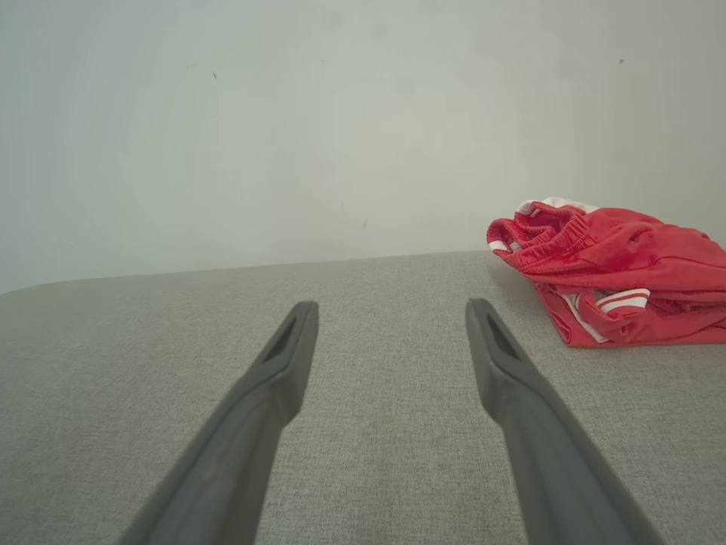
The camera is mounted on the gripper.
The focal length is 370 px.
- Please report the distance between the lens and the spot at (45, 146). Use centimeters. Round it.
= 69
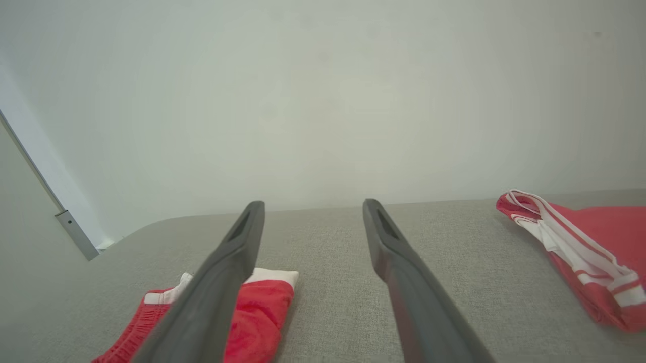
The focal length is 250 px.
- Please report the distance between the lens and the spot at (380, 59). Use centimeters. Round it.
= 46
